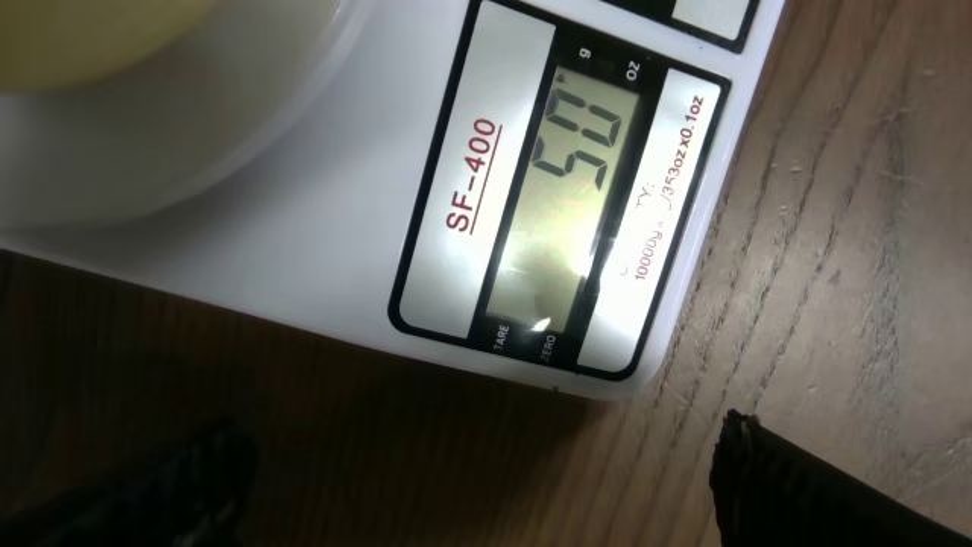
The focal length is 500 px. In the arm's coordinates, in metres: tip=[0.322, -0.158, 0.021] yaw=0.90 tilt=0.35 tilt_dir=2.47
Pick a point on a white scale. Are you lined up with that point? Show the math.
White scale: at (460, 227)
Going straight down, the gripper lands at: (483, 394)
Gap right in the picture ≈ -0.005 m
Gap up in the picture ≈ 0.043 m
Picture right, in the arm's axes = (cos(yaw), sin(yaw)) = (cos(0.90), sin(0.90)) = (0.622, 0.783)
Picture up, in the arm's axes = (-sin(yaw), cos(yaw)) = (-0.783, 0.622)
Move = gap right * picture right + gap up * picture up = -0.005 * (0.622, 0.783) + 0.043 * (-0.783, 0.622) = (-0.037, 0.023) m
Target = tip + move = (0.322, -0.158) + (-0.037, 0.023) = (0.285, -0.135) m
Distance to move = sqrt((-0.037)^2 + 0.023^2) = 0.044 m
Lined up (within 0.02 m)? 0.044 >= 0.02, so no
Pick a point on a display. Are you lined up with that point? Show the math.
Display: at (588, 111)
Going straight down, the gripper lands at: (483, 394)
Gap right in the picture ≈ 0.020 m
Gap up in the picture ≈ 0.066 m
Picture right, in the arm's axes = (cos(yaw), sin(yaw)) = (cos(0.90), sin(0.90)) = (0.622, 0.783)
Picture up, in the arm's axes = (-sin(yaw), cos(yaw)) = (-0.783, 0.622)
Move = gap right * picture right + gap up * picture up = 0.020 * (0.622, 0.783) + 0.066 * (-0.783, 0.622) = (-0.039, 0.057) m
Target = tip + move = (0.322, -0.158) + (-0.039, 0.057) = (0.283, -0.101) m
Distance to move = sqrt((-0.039)^2 + 0.057^2) = 0.069 m
Lined up (within 0.02 m)? 0.069 >= 0.02, so no
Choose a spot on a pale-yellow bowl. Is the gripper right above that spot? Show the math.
Pale-yellow bowl: at (72, 40)
Going straight down, the gripper lands at: (483, 394)
Gap right in the picture ≈ -0.062 m
Gap up in the picture ≈ 0.071 m
Picture right, in the arm's axes = (cos(yaw), sin(yaw)) = (cos(0.90), sin(0.90)) = (0.622, 0.783)
Picture up, in the arm's axes = (-sin(yaw), cos(yaw)) = (-0.783, 0.622)
Move = gap right * picture right + gap up * picture up = -0.062 * (0.622, 0.783) + 0.071 * (-0.783, 0.622) = (-0.094, -0.004) m
Target = tip + move = (0.322, -0.158) + (-0.094, -0.004) = (0.228, -0.162) m
Distance to move = sqrt((-0.094)^2 + (-0.004)^2) = 0.094 m
Lined up (within 0.02 m)? 0.094 >= 0.02, so no
